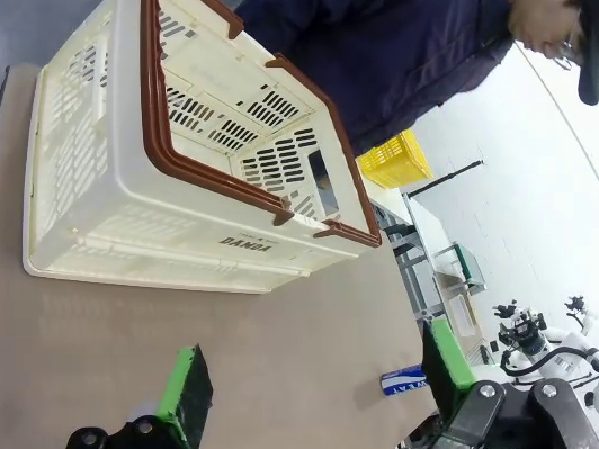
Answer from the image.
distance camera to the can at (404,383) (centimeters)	88.1
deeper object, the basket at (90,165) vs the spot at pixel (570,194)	spot at pixel (570,194)
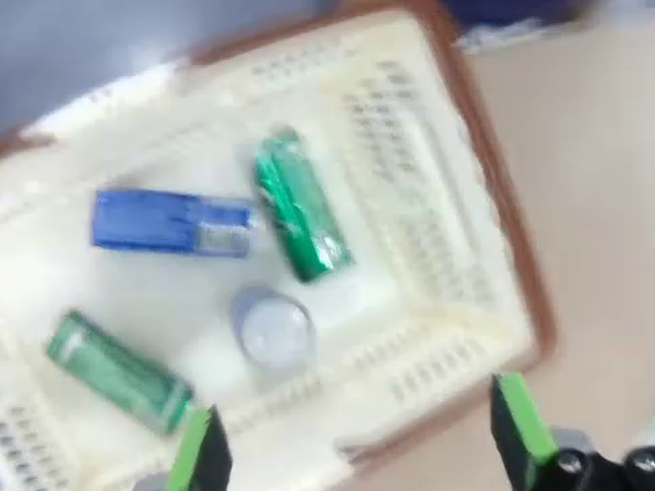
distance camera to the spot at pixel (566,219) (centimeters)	56.1
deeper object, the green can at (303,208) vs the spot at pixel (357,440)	green can at (303,208)
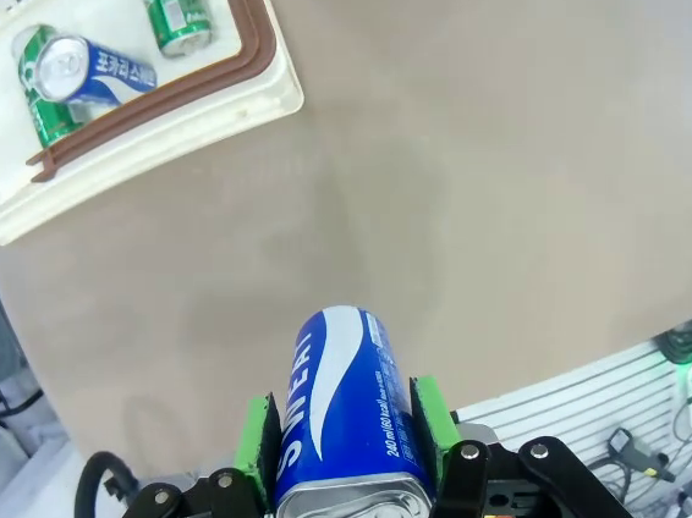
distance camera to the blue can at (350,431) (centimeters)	11.7
